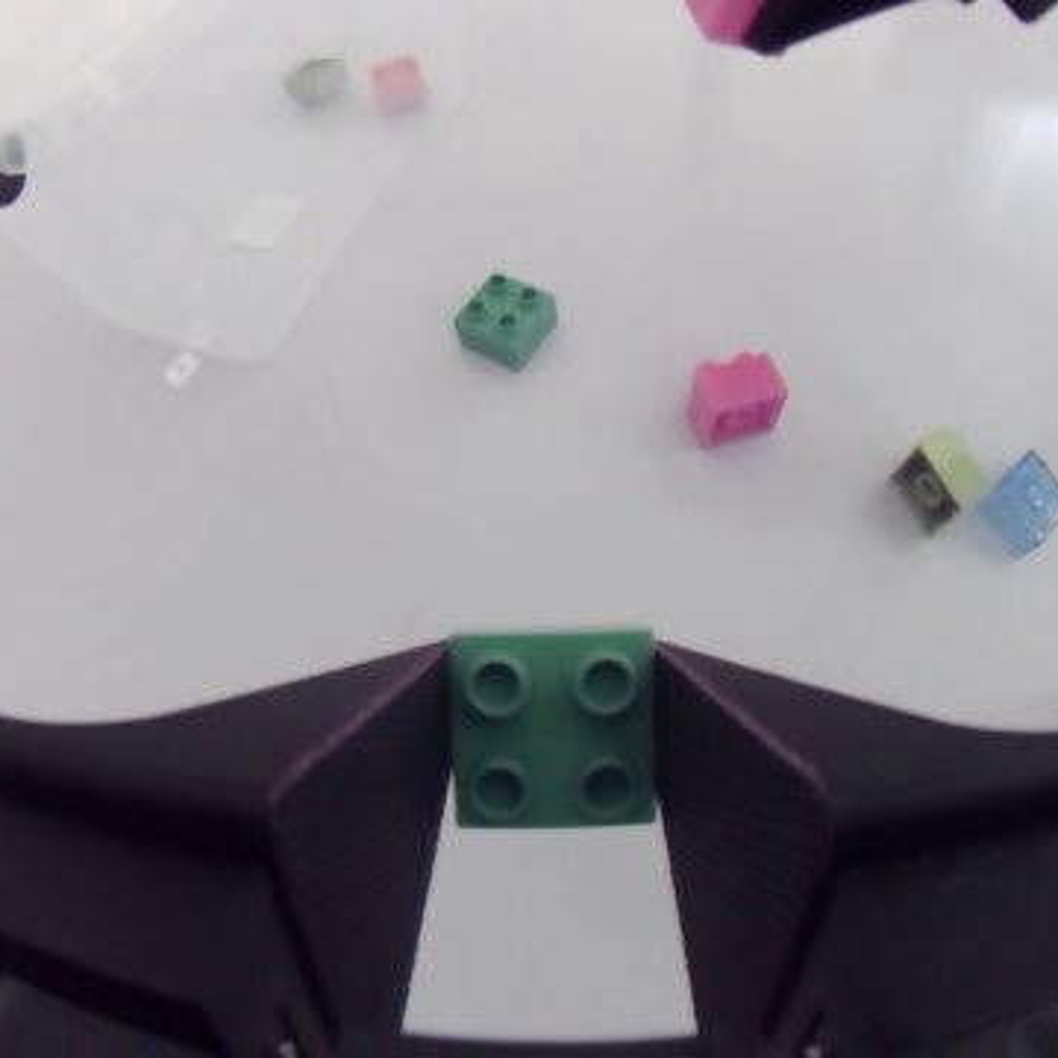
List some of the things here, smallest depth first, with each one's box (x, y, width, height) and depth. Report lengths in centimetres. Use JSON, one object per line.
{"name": "light pink toy brick", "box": [688, 353, 100, 94], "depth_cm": 23.5}
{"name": "light pink toy brick", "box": [370, 56, 56, 56], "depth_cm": 37.8}

